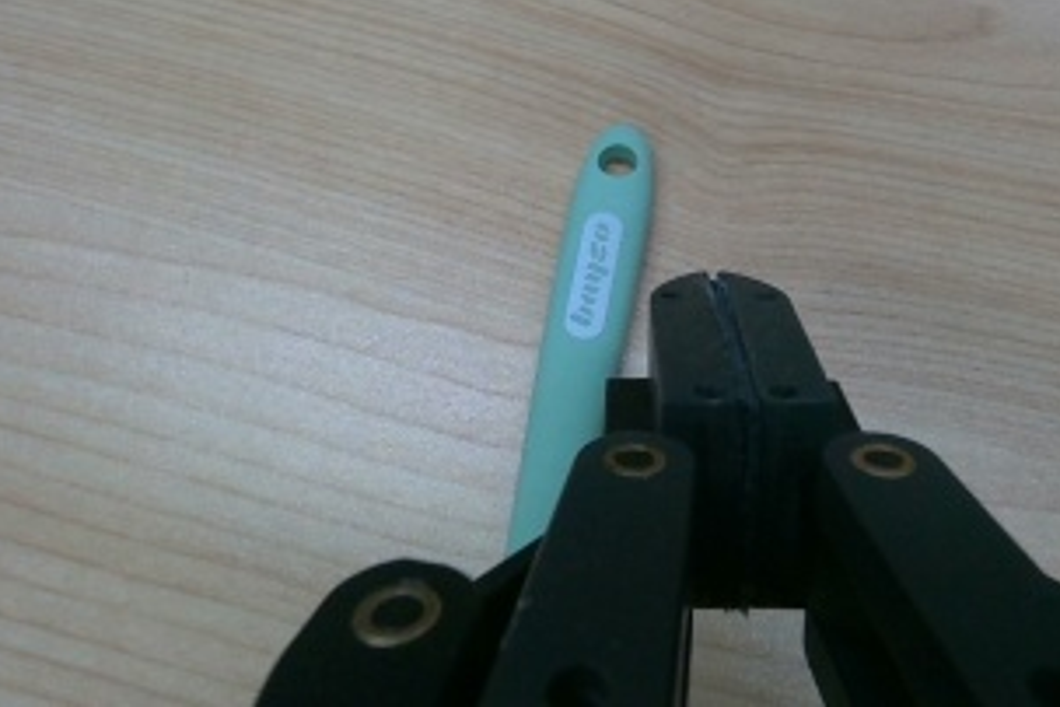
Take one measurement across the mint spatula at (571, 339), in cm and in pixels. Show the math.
Real span ≈ 1.3 cm
Edges: (544, 333), (619, 350)
Span in pixels = sqrt((619 - 544)^2 + (350 - 333)^2) = 77 px
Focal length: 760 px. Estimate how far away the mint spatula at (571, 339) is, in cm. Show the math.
Distance = focal length * real span / span in pixels = 760 * 1.3 / 77 = 12.8 cm
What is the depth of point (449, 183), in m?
0.15
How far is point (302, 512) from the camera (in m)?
0.13
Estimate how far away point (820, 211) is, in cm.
14.9
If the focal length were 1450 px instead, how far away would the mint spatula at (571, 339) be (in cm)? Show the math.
Distance = focal length * real span / span in pixels = 1450 * 1.3 / 77 = 24.5 cm
